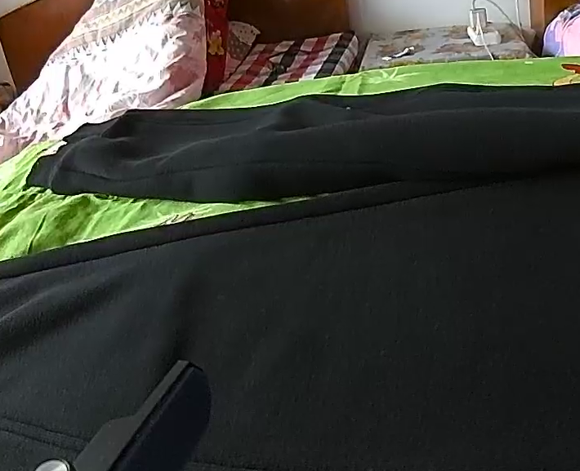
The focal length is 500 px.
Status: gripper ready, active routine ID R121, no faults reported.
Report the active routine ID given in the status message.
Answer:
The active routine ID is R121.
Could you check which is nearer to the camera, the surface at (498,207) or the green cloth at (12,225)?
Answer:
the surface at (498,207)
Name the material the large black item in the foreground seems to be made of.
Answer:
Woven or knitted fabric
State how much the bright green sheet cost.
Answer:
Can't tell its price from a photo
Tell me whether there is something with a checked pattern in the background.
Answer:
Yes, there is a checked item in the background.
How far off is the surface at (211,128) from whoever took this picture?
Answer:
approximately 52.1 centimetres
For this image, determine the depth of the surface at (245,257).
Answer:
approximately 31.2 centimetres
